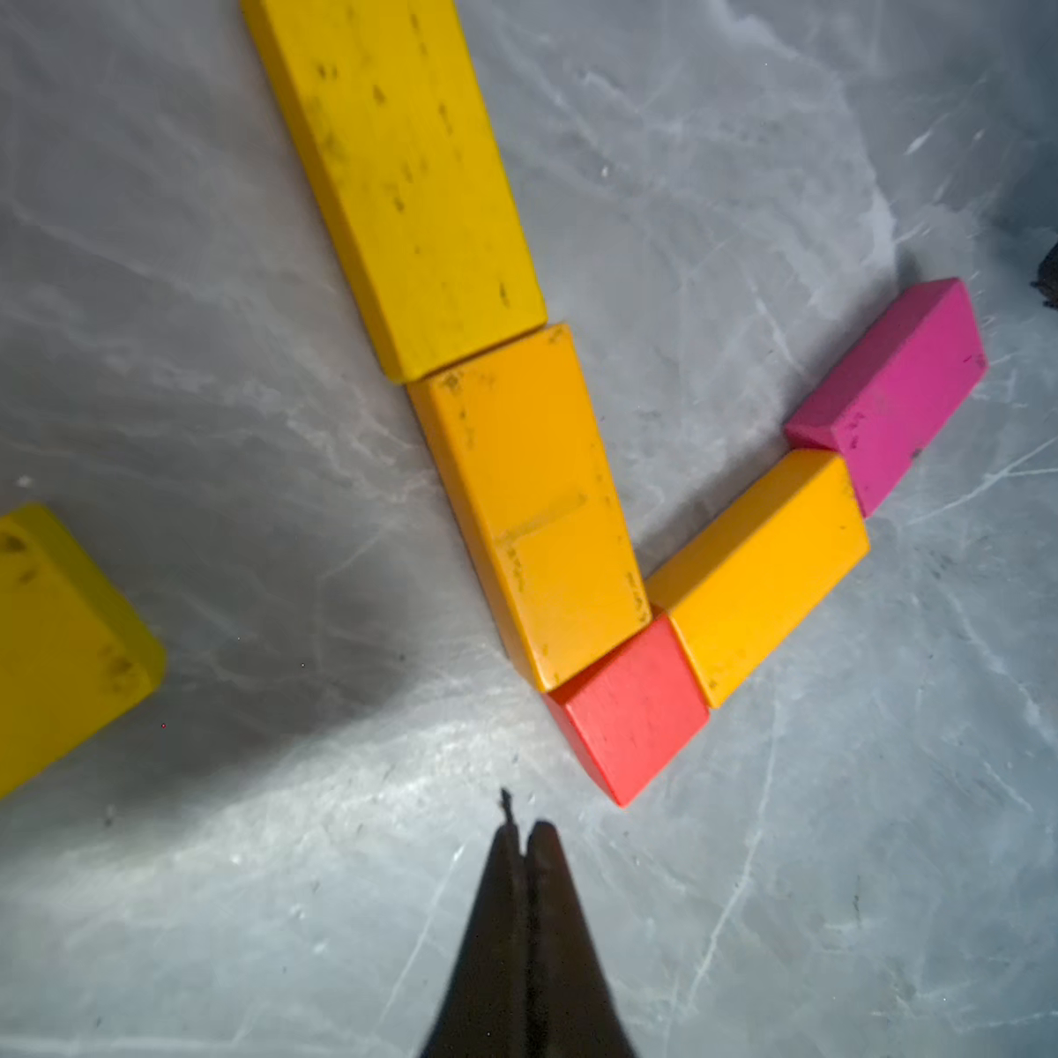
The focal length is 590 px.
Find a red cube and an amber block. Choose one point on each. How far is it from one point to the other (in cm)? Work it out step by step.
Red cube: at (627, 716), depth ≈ 12.8 cm
Amber block: at (537, 495), depth ≈ 11.0 cm
Difference in the image plane ≈ 4.8 cm
Depth difference = 12.8 - 11.0 = 1.8 cm
Distance = √(difference in the image plane² + depth difference²) = √(4.8² + 1.8²) = 5.1 cm
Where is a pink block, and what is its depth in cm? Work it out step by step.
Pixel: (891, 394)
Edge pixels: (853, 346), (944, 426)
Span in pixels = √((944 - 853)² + (426 - 346)²) = 121 px
Real span ≈ 3.4 cm
Distance from the camera = focal length × real span / span in pixels = 590 × 3.4 / 121 = 16.6 cm
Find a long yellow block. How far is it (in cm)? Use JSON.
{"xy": [398, 174], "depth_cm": 9.2}
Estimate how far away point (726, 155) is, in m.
0.14
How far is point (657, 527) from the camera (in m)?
0.14
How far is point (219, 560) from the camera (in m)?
0.10
